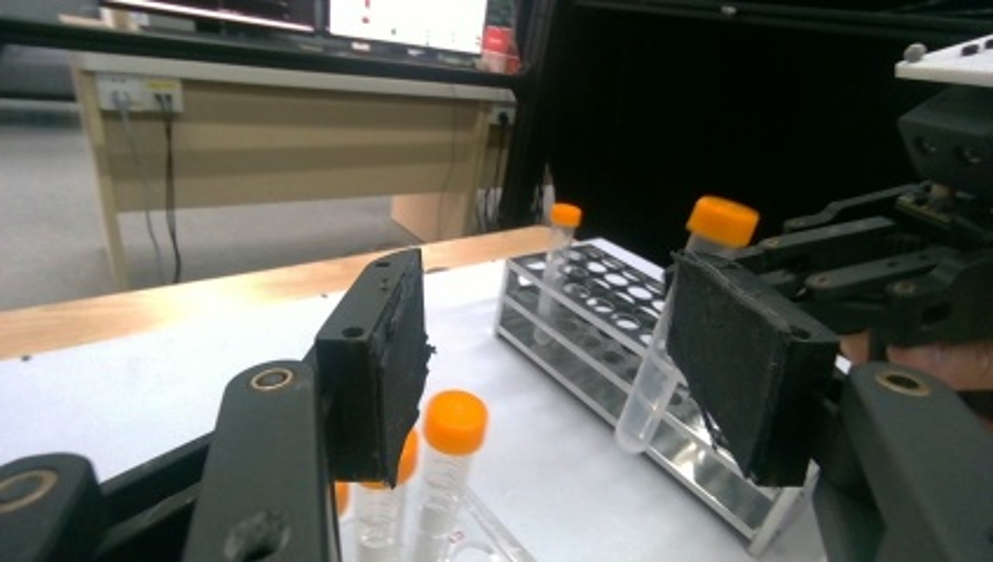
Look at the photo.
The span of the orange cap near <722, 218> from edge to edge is 0.014 meters.
